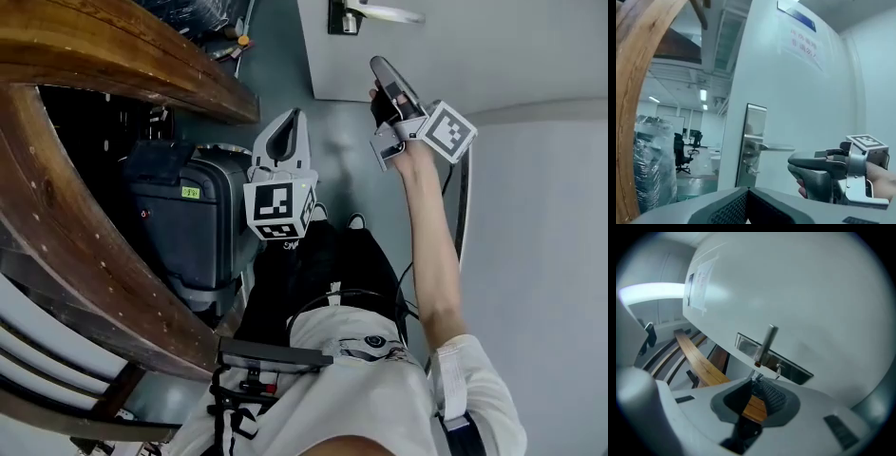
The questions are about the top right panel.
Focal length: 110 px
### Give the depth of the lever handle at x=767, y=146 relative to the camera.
26.8 cm

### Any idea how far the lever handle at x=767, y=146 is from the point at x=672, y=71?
316.6 cm

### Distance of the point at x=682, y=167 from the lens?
223.7 cm

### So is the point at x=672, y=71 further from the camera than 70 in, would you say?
yes

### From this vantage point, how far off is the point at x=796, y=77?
42.7 cm

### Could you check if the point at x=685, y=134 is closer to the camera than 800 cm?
yes

